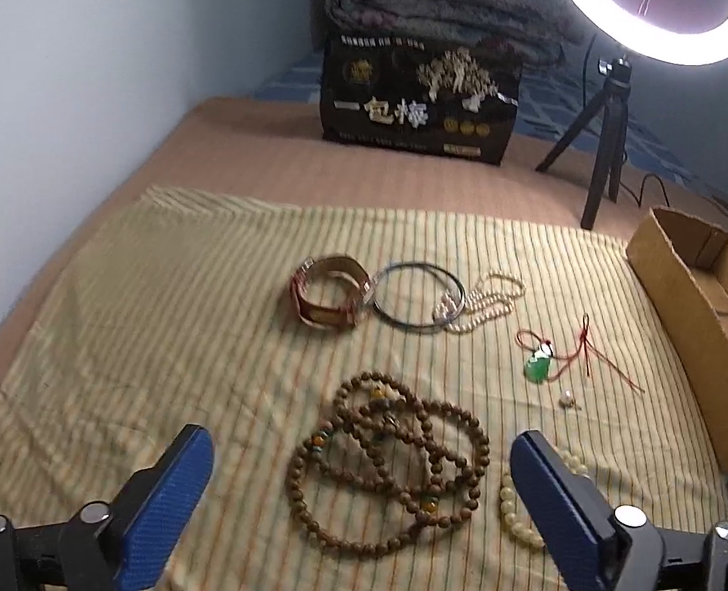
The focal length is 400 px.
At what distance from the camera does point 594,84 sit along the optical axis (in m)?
1.228

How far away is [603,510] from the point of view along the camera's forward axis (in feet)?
0.209

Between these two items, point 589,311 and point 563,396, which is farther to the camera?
point 589,311

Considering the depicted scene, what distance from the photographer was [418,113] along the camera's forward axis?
44.1 cm

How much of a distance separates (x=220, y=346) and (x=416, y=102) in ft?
1.183

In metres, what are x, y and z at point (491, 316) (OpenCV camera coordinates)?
(0.094, 0.014, 0.283)

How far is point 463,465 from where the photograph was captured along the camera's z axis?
0.639 ft

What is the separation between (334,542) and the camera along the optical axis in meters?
0.171

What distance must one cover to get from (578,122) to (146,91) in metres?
0.542

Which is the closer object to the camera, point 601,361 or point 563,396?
point 563,396

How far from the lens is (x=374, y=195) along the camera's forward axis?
0.394 metres

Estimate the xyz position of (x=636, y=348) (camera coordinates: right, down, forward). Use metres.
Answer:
(0.225, 0.040, 0.271)

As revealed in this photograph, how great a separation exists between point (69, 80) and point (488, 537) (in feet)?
1.688

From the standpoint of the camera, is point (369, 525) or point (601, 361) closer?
point (369, 525)

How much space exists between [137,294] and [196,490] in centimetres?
23.5

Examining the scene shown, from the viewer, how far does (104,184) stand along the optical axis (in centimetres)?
37.8

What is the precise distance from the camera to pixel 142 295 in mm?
274

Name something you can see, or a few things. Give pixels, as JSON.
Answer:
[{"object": "brown bead strand", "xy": [389, 471]}]
